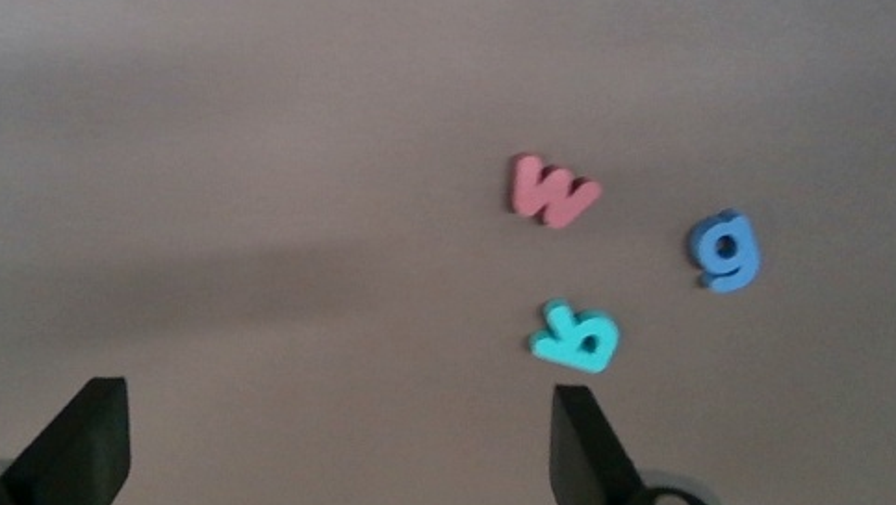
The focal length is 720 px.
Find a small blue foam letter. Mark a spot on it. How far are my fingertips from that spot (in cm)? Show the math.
Where the fingertips would meet: at (341, 419), depth ≈ 16.4 cm
Small blue foam letter: at (724, 249), depth ≈ 31.1 cm
Forward = object depth - fingertip depth = 31.1 - 16.4 = 14.7 cm
Right of the fingertips ≈ 15.7 cm
Down from the fingertips ≈ -1.8 cm
Total distance = √(forward² + right² + down²) = √(14.7² + 15.7² + (-1.8)²) = 21.6 cm
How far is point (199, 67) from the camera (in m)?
0.280
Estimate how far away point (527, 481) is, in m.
0.341
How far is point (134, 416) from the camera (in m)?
0.322
